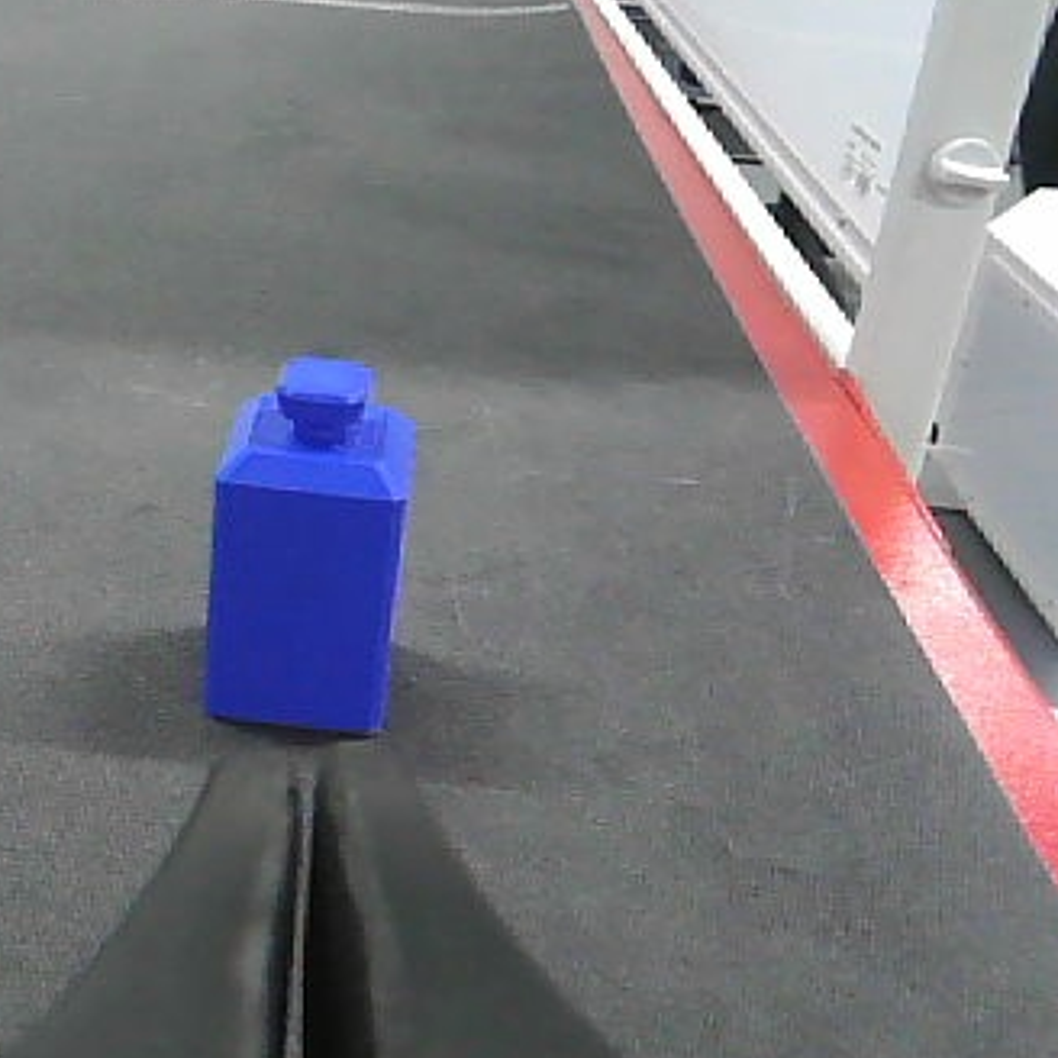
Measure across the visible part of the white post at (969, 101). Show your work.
Real size ≈ 3.9 cm
Edge pixels: (913, 87), (1019, 114)
Apparent size = sqrt((1019 - 913)^2 + (114 - 87)^2) = 109 px
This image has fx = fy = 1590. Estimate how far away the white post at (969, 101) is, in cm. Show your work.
Distance from the camera = focal length * real size / apparent size = 1590 * 3.9 / 109 = 56.9 cm
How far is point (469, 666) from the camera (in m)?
0.436
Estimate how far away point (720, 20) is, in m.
1.016
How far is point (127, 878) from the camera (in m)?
0.352
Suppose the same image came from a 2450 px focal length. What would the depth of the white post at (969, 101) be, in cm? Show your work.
Distance from the camera = focal length * real size / apparent size = 2450 * 3.9 / 109 = 87.7 cm
